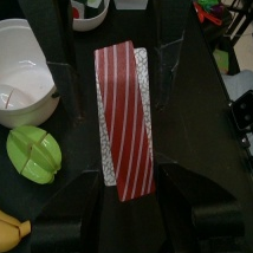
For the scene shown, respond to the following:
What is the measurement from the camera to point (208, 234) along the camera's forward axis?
7.2 centimetres

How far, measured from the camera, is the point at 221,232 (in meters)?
0.07

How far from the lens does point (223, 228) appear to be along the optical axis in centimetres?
7.2

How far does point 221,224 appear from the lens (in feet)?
0.24
